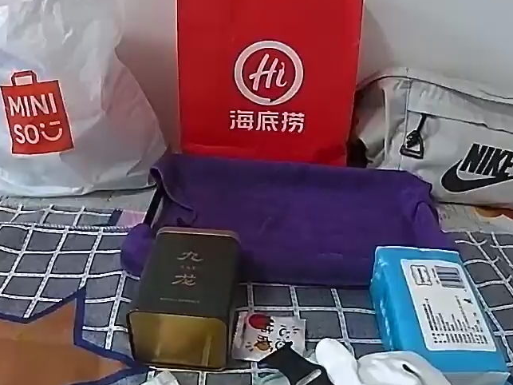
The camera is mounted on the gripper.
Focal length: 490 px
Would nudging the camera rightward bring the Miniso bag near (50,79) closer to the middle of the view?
No
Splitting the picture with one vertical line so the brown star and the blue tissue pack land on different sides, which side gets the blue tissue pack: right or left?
Right
